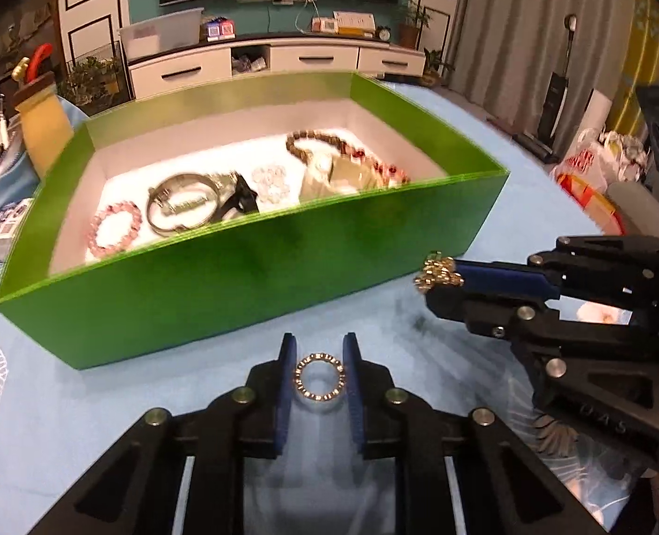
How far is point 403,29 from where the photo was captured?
161.3cm

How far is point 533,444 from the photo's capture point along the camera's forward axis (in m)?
0.110

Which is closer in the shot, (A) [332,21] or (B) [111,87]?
(B) [111,87]

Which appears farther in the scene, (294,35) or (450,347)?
(294,35)

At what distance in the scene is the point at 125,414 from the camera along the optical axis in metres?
0.104

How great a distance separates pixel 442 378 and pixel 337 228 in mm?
97

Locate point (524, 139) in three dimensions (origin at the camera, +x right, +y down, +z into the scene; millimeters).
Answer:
(1367, -886, 1511)

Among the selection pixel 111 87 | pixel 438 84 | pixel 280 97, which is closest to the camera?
pixel 280 97

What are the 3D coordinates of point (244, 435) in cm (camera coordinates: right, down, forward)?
(-2.2, 4.4, 6.3)

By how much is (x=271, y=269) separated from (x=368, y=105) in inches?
8.42

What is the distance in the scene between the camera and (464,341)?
152 millimetres

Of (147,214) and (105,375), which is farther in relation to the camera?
(147,214)

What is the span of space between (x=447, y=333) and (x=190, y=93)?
0.904 ft

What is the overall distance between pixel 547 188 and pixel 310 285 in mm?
362

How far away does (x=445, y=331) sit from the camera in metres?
0.156

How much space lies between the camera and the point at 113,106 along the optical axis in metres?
1.082

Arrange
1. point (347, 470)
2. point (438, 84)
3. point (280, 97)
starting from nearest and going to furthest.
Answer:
point (347, 470) < point (280, 97) < point (438, 84)

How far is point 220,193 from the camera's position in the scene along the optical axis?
0.204 meters

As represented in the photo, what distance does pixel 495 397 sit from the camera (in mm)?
130

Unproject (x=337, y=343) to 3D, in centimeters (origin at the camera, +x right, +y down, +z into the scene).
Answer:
(0.4, 3.9, 14.6)

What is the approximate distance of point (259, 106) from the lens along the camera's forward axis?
24.0 cm

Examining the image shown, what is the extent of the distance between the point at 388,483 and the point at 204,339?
4.58 inches

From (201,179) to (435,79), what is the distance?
2667 millimetres
